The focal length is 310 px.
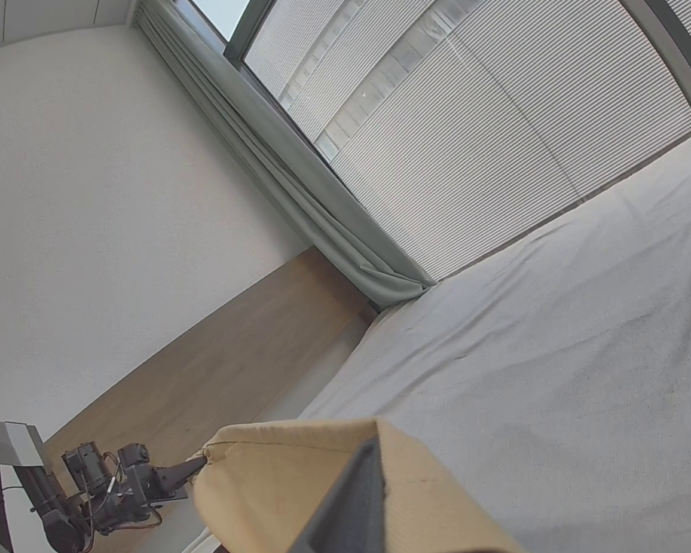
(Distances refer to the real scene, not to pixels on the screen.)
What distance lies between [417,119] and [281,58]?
2.560 feet

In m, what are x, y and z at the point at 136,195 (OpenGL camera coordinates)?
(-0.895, 0.338, -1.180)

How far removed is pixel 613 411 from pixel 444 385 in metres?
0.35

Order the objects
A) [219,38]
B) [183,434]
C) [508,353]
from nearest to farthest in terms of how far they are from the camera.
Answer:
1. [508,353]
2. [183,434]
3. [219,38]

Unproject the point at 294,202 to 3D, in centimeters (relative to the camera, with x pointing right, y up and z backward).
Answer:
(-24.1, 33.9, -142.3)

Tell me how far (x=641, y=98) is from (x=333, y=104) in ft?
4.10

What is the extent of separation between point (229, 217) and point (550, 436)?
4.721 feet

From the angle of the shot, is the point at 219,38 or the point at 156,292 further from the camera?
the point at 219,38

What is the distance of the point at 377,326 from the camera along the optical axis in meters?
1.35

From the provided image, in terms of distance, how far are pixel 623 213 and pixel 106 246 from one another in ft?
5.39

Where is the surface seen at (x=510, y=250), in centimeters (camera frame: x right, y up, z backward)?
(57.1, 9.3, -97.7)

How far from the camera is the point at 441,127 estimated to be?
111.7cm

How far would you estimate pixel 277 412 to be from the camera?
110.9cm

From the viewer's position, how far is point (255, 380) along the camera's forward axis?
108.1 cm

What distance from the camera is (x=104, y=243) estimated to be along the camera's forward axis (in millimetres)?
1025

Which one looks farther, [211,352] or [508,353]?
[211,352]

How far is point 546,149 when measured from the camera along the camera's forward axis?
928 millimetres

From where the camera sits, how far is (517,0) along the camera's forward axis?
744 mm

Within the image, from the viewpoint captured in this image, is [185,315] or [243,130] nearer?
[185,315]

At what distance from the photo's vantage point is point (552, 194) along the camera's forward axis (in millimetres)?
980

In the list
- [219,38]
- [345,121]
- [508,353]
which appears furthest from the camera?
[219,38]

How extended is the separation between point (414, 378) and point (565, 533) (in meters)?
0.51

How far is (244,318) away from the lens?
3.859ft
